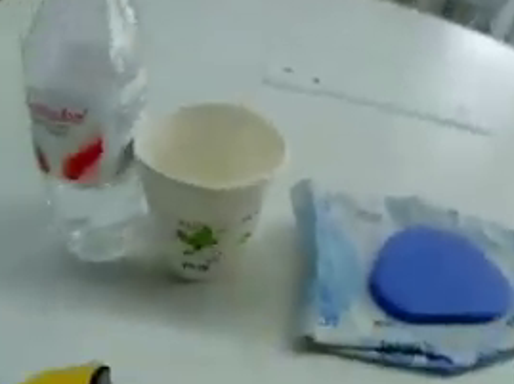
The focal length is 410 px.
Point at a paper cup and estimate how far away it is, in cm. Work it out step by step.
Location: (209, 155)
Opposite edges: (150, 205), (275, 171)
Apparent size = √((275 − 150)² + (205 − 171)²) = 130 px
Physical size ≈ 6.2 cm
Depth = focal length × physical size ÷ apparent size = 410 × 6.2 ÷ 130 = 19.6 cm
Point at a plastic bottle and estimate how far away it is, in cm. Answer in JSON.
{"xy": [85, 79], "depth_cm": 14.1}
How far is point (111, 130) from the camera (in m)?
0.160
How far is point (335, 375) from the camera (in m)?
0.204
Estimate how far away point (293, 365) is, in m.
0.202
